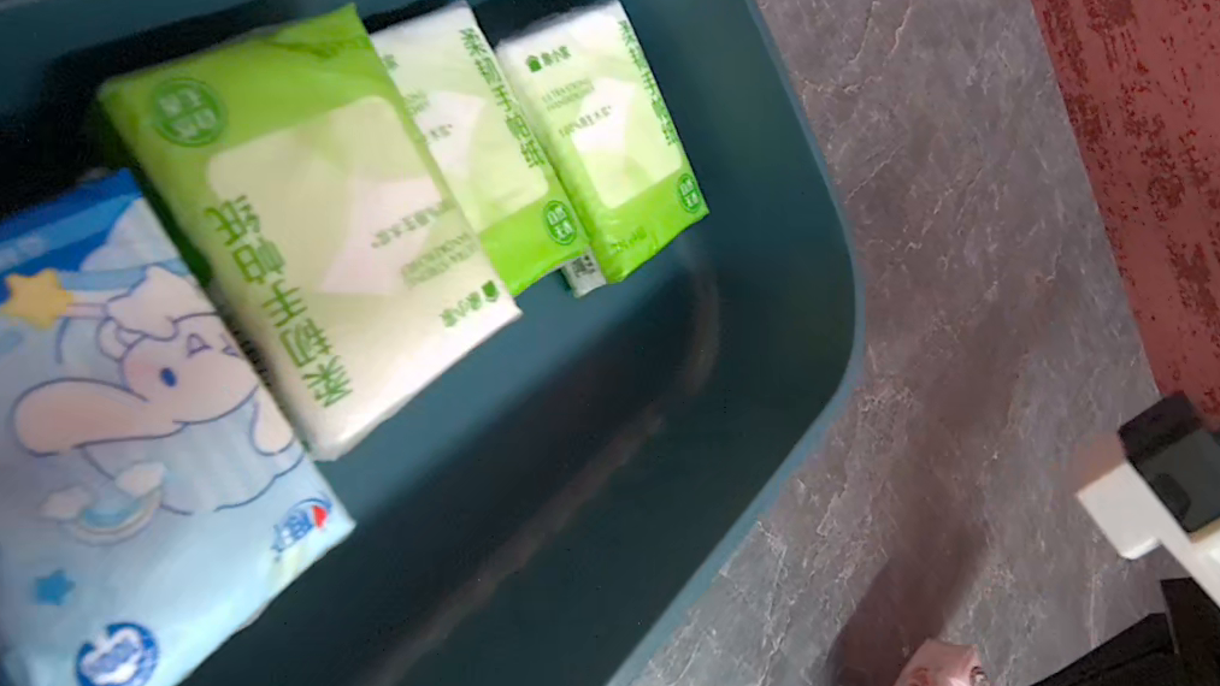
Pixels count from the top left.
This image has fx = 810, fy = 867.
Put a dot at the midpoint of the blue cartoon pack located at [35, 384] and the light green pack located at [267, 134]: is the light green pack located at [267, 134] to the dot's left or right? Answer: right
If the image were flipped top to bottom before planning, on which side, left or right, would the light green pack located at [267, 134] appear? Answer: left
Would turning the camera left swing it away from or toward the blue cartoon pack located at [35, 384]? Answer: toward
